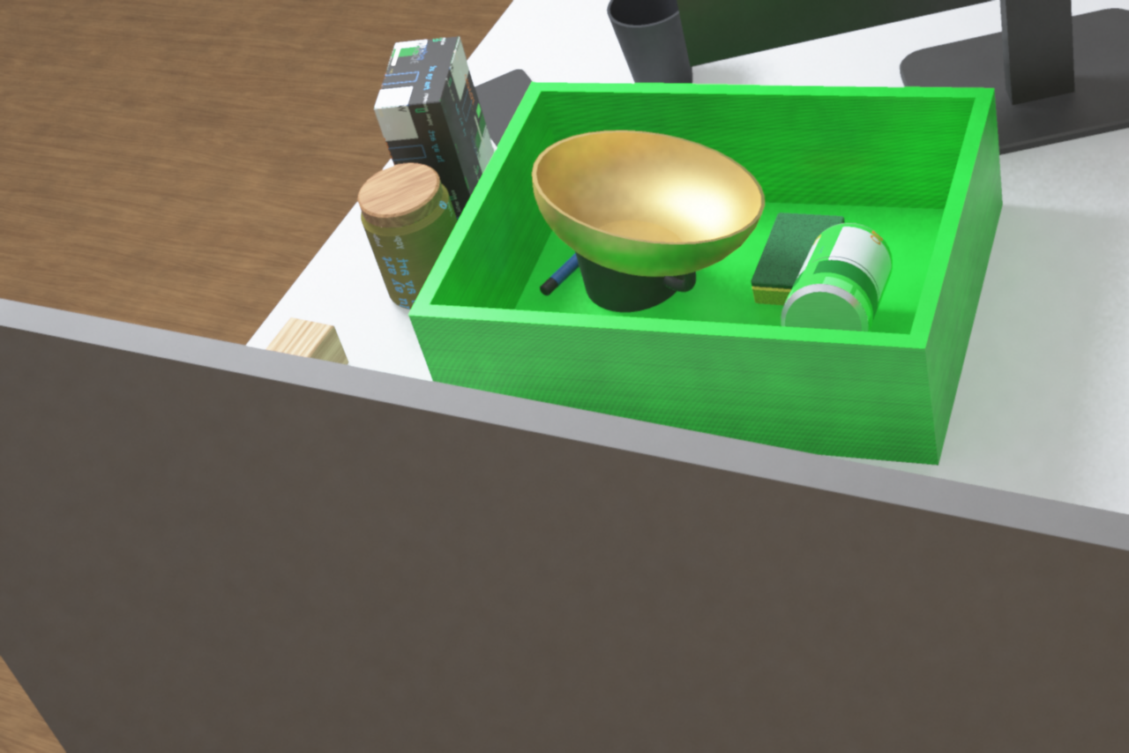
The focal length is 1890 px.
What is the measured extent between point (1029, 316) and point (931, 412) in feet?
0.590

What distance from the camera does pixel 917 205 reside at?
1.597 meters

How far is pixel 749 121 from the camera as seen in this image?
1589 mm

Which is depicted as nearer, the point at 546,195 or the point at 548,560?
the point at 548,560

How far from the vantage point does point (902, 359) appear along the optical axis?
4.346 feet

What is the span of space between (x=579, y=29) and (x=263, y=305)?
117.3cm

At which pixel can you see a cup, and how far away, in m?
[651,40], 1.736 m

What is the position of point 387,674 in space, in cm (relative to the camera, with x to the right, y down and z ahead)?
(-11.3, 18.9, 120.1)

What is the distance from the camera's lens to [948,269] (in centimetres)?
137.3

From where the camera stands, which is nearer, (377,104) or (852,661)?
(852,661)

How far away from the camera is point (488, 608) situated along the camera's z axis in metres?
1.086

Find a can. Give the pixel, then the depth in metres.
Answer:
(841, 280), 1.402 metres

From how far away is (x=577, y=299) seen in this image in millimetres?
1609

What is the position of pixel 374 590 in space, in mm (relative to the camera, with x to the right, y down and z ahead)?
(-114, 128, 1130)

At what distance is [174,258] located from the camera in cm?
309.4

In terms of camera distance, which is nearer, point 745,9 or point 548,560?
point 548,560

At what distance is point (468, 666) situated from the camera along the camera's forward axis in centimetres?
114.6

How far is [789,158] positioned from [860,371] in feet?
1.036

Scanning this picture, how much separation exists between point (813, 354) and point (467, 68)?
499mm
